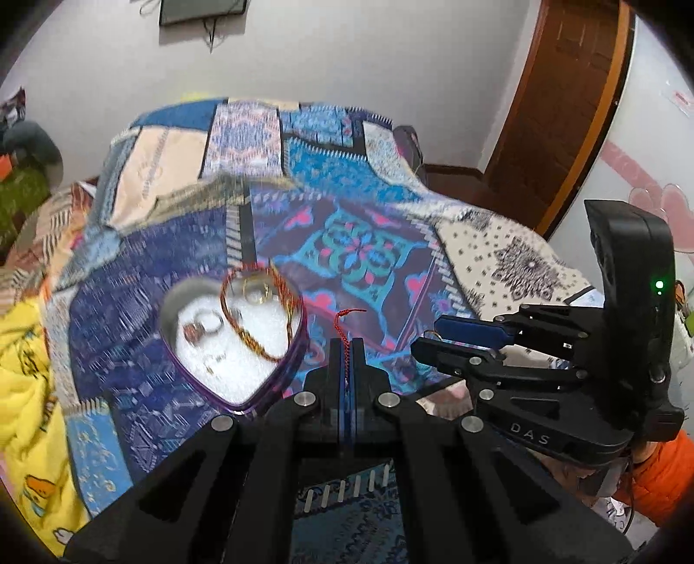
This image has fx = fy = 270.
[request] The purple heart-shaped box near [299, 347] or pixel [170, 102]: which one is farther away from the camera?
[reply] Pixel [170, 102]
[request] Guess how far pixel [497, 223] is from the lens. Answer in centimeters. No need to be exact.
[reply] 34 cm
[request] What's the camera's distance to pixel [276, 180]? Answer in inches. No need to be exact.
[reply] 15 in
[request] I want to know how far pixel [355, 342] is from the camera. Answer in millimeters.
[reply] 115 mm
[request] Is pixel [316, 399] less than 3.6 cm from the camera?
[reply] No
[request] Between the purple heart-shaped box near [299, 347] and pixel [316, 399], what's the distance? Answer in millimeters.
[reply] 92 mm
